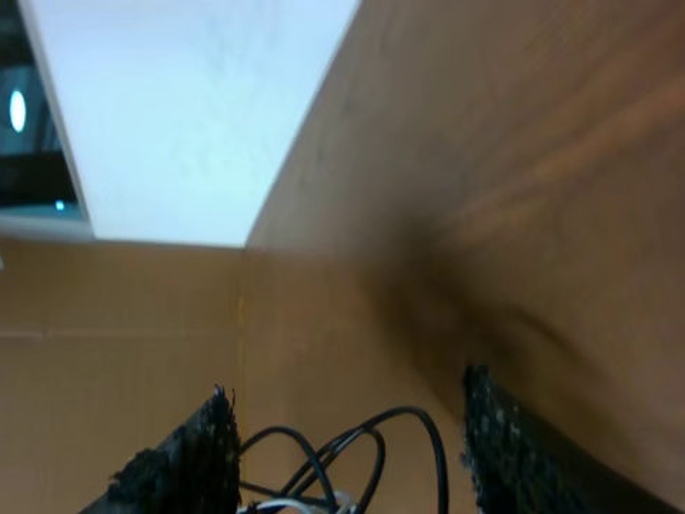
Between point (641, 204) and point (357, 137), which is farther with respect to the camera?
point (357, 137)

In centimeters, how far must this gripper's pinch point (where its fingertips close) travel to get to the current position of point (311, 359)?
54.3

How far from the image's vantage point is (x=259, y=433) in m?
0.907

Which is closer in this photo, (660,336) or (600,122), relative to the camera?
(660,336)

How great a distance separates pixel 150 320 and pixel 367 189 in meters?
0.773

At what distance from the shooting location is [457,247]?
0.333 m

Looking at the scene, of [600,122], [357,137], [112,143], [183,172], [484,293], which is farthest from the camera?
[183,172]

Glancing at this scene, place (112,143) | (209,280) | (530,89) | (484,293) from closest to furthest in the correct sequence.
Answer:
(530,89) < (484,293) < (112,143) < (209,280)

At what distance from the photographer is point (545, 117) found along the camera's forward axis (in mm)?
261

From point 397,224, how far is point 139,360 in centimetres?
82.4

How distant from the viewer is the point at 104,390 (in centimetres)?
97.3

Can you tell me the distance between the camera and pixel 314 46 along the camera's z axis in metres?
0.584

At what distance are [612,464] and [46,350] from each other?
3.487ft

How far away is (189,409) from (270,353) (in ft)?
1.031

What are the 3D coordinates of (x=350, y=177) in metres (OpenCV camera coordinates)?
(0.009, -0.091, 0.532)

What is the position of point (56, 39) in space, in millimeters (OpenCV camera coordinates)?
(-355, -270, 561)

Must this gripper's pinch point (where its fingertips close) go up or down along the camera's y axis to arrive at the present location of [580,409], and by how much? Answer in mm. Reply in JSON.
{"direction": "down", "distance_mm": 41}

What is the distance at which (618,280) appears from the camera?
0.704 feet

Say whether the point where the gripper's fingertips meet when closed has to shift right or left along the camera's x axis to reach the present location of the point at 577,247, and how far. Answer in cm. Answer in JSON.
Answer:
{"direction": "right", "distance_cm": 12.2}

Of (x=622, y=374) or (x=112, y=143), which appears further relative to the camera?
(x=112, y=143)

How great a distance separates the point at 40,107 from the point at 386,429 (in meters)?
0.754

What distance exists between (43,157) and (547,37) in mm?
949

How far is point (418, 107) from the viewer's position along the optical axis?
393 mm

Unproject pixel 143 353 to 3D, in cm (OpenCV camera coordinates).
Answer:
(-44.6, 21.6, 102.7)

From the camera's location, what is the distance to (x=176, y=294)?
1.098 metres

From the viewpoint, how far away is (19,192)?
101.9 centimetres

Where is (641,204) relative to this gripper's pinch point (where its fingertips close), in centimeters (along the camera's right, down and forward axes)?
(13.5, -5.8, 11.1)
